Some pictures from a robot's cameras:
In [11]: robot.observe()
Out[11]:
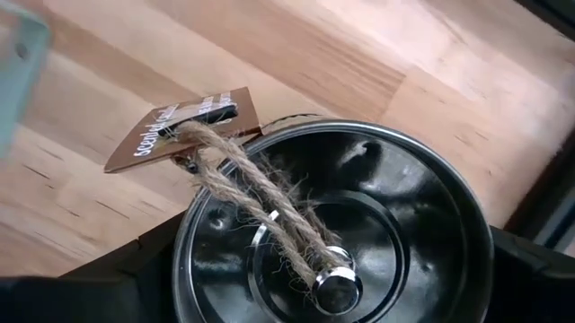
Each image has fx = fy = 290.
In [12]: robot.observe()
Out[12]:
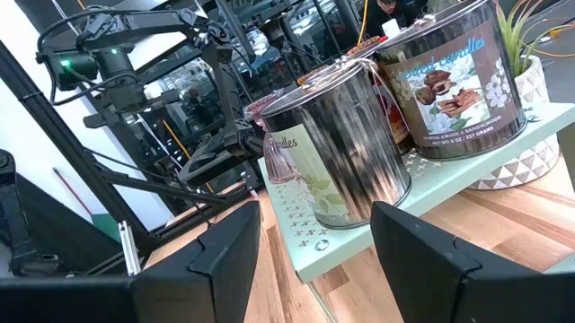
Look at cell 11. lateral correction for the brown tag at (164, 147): left
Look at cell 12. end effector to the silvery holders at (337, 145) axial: 0.072 m
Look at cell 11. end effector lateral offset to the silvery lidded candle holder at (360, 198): 0.008 m to the right
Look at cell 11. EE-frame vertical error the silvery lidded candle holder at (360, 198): 0.020 m up
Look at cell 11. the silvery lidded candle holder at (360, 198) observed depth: 0.078 m
